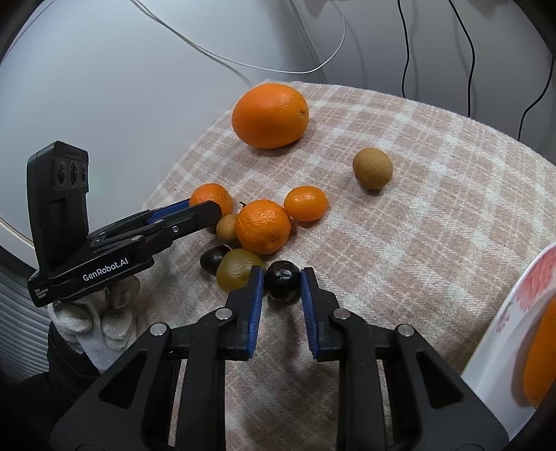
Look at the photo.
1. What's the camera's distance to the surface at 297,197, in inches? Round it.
Somewhere near 5 in.
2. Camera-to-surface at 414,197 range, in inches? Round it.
The depth is 5 in.
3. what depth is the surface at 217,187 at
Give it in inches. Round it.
Maybe 7 in.
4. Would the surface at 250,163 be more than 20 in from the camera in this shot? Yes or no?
no
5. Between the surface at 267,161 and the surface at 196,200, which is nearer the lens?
I'd say the surface at 196,200.
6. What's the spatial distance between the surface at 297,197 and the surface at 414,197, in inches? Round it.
Estimated: 3 in.
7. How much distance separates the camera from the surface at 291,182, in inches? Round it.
Estimated at 7 in.
